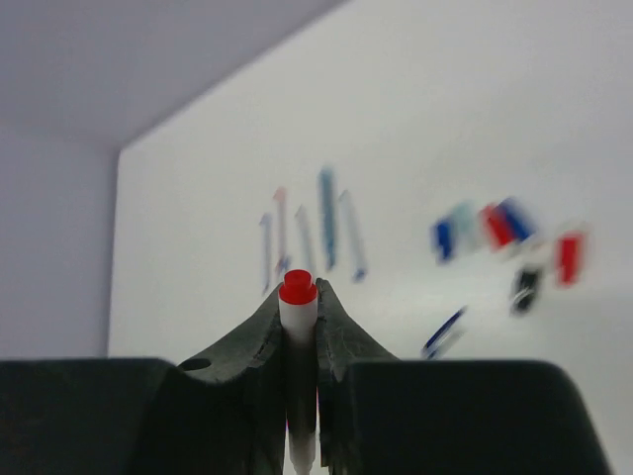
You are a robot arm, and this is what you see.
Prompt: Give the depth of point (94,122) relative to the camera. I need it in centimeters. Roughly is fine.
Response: 67

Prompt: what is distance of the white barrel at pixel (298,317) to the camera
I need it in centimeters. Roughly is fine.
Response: 10

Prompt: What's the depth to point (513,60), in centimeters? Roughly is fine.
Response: 30

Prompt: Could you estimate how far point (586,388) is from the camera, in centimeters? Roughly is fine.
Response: 25

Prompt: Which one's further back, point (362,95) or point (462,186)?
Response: point (362,95)

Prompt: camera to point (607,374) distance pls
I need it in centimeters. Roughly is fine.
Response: 24

